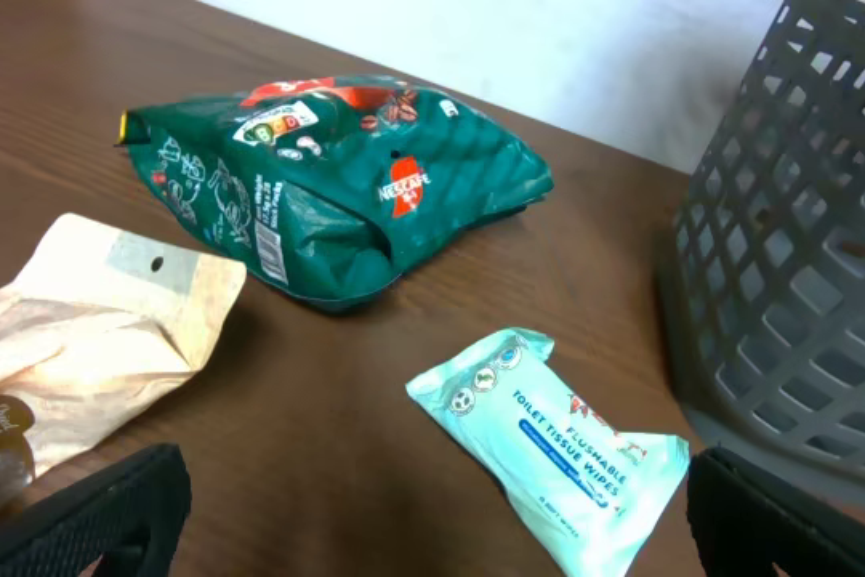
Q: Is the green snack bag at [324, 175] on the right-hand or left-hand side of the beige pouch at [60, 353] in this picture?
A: right
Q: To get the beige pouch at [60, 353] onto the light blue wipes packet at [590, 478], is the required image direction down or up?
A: down
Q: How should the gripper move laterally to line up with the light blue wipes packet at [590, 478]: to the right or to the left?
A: right
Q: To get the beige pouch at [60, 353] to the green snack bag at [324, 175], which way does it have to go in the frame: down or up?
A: up
